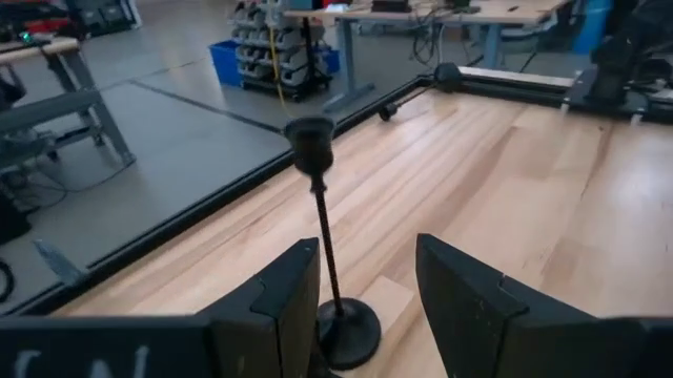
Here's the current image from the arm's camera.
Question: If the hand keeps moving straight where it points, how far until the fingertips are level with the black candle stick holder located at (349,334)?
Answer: Something like 135 mm.

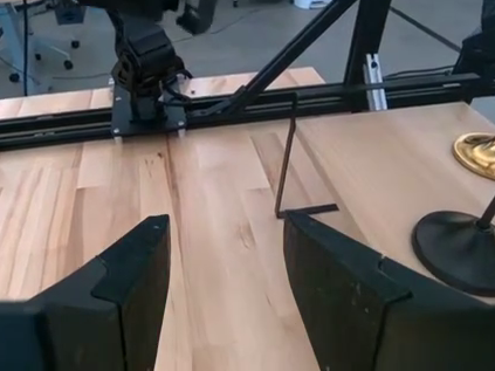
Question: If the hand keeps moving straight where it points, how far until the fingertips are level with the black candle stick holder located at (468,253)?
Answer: Something like 116 mm.

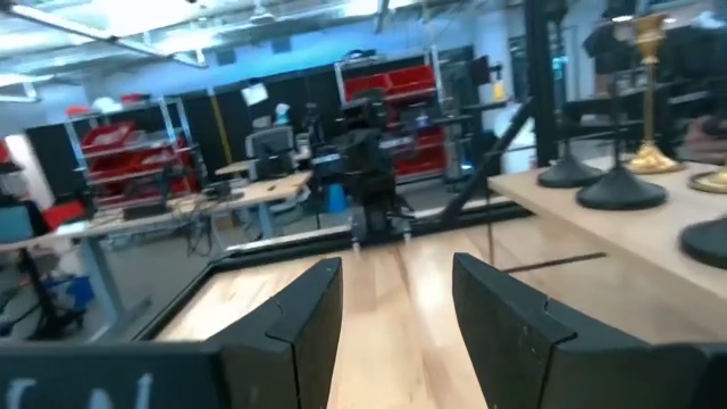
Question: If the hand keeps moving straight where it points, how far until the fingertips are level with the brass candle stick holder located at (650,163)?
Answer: Something like 300 mm.

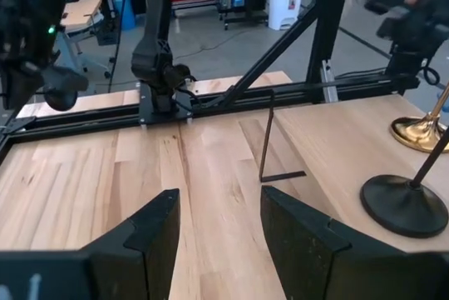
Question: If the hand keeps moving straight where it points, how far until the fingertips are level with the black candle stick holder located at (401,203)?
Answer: Something like 112 mm.

